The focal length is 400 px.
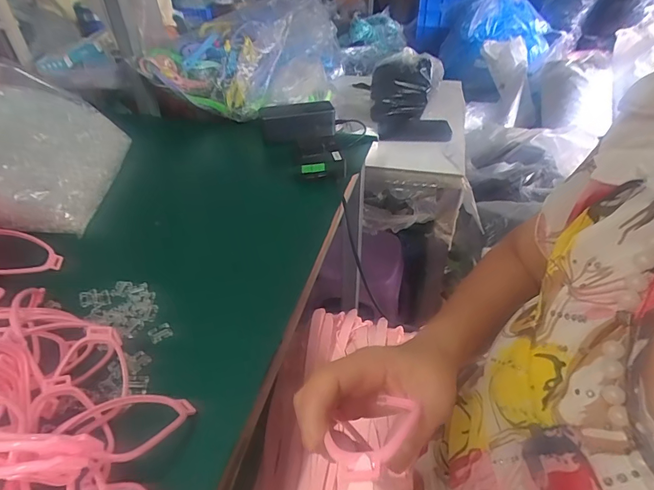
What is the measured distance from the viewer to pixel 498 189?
1037 millimetres

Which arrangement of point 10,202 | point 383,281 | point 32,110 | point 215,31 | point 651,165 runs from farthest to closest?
point 383,281 > point 215,31 > point 32,110 > point 10,202 > point 651,165

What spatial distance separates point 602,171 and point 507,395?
0.155 m

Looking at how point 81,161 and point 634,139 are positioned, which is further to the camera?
point 81,161

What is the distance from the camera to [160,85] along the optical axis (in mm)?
766

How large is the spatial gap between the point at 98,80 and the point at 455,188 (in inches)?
29.39

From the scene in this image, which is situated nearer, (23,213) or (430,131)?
(23,213)

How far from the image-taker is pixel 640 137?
22.1 cm

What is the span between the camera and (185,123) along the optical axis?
0.811m

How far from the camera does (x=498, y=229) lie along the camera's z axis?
0.976m

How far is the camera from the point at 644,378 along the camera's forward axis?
0.184m

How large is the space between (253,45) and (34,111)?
1.298ft

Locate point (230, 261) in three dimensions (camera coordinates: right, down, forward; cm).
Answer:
(-20.3, 3.4, 83.4)

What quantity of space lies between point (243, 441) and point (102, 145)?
543 millimetres

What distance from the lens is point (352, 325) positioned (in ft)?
1.808

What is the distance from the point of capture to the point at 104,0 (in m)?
0.639

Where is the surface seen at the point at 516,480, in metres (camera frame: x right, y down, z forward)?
(0.119, 0.148, 0.250)

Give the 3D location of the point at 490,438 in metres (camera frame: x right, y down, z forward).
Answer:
(0.117, 0.138, 0.284)

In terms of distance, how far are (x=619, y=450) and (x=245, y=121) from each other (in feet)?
2.438

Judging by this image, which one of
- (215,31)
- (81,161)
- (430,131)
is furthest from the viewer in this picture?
(430,131)

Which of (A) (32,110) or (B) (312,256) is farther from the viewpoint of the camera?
(B) (312,256)

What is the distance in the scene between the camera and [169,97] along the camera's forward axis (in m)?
0.788

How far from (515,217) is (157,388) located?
88.6cm
